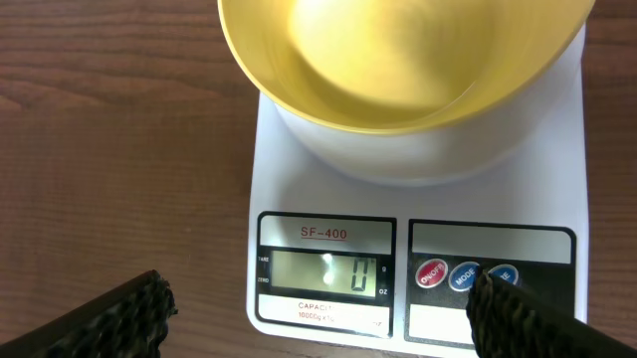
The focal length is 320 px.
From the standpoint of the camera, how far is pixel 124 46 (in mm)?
224

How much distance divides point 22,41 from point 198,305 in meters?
0.245

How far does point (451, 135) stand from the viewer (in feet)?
0.455

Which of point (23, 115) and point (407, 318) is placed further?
point (23, 115)

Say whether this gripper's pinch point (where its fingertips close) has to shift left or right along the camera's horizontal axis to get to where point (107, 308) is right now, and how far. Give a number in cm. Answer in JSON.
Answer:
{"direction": "left", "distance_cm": 4.7}

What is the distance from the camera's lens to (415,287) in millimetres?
148

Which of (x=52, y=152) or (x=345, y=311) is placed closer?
(x=345, y=311)

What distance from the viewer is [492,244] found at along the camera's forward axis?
141 millimetres

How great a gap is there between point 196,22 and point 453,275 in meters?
0.217

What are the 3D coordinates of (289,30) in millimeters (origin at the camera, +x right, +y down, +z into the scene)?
(-15, -67, 144)

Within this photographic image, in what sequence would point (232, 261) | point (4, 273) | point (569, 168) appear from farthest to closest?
point (4, 273), point (232, 261), point (569, 168)

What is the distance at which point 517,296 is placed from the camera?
7.9 cm

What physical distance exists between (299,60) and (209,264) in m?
0.124

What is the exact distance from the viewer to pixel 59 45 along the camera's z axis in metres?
0.237

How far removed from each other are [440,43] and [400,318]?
0.124 meters

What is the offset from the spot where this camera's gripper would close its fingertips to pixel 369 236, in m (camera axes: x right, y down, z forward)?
(0.023, -0.007, 0.057)

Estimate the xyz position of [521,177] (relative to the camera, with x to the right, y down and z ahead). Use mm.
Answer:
(87, -1, 140)

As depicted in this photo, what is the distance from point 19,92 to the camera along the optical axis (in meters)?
0.237

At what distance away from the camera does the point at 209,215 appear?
192 mm

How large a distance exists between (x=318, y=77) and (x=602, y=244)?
15.2 cm

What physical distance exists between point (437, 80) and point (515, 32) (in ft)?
0.102

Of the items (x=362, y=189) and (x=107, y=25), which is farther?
(x=107, y=25)

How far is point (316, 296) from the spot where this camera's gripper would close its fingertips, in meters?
0.066

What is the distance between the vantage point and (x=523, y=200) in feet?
0.458

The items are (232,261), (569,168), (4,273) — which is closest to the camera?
(569,168)

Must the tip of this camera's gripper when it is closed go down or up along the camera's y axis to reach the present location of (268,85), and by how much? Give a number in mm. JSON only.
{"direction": "up", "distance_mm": 66}

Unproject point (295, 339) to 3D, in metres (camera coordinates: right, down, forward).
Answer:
(-0.014, 0.085, 0.171)
